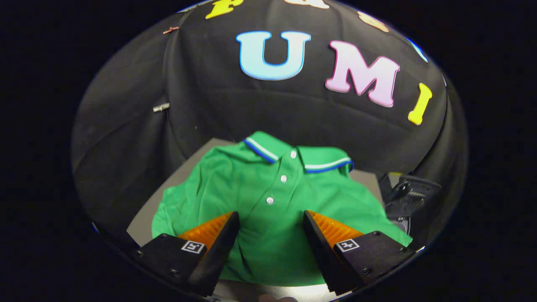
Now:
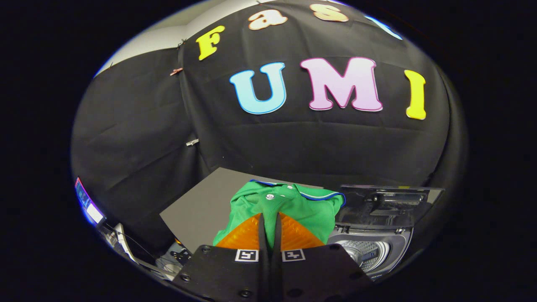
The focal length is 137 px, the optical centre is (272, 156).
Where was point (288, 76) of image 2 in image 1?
[311, 49]
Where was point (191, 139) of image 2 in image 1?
[160, 102]
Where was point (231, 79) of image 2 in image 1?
[239, 37]
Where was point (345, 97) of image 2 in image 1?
[364, 85]
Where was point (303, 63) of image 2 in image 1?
[332, 43]
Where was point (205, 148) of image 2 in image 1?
[176, 115]
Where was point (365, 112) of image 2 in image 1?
[376, 105]
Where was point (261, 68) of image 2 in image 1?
[283, 34]
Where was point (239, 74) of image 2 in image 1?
[251, 33]
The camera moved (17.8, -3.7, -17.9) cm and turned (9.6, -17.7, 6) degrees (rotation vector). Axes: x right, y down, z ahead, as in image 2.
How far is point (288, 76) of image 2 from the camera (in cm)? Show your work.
Match in image 1: (311, 49)
Lens distortion: too large to triangulate
Estimated depth ~ 62.9 cm
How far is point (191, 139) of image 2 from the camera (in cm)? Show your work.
Match in image 1: (160, 102)
Lens distortion: too large to triangulate
Estimated depth ~ 105.9 cm
